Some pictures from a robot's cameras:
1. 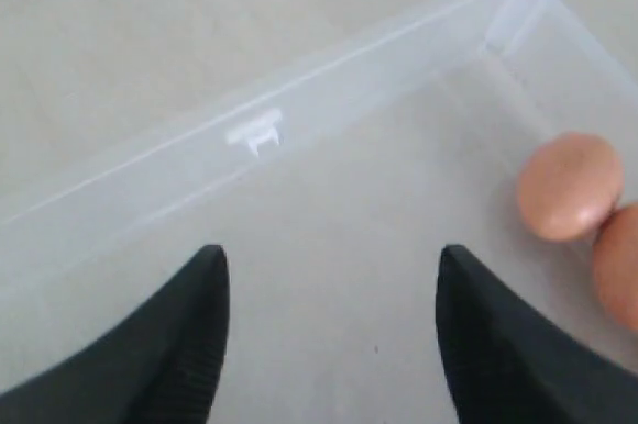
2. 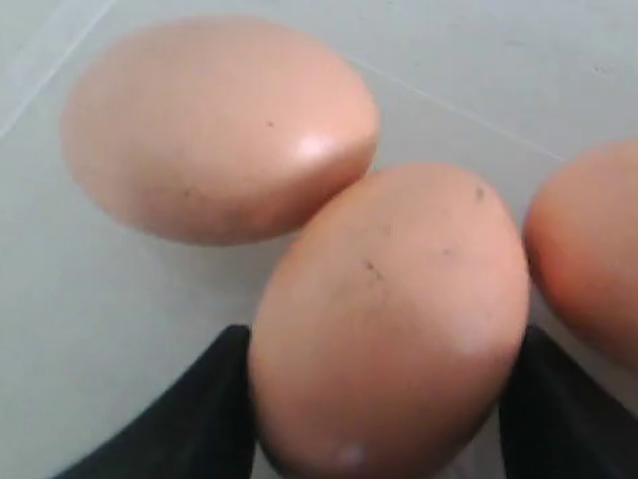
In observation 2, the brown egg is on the left.
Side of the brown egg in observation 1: right.
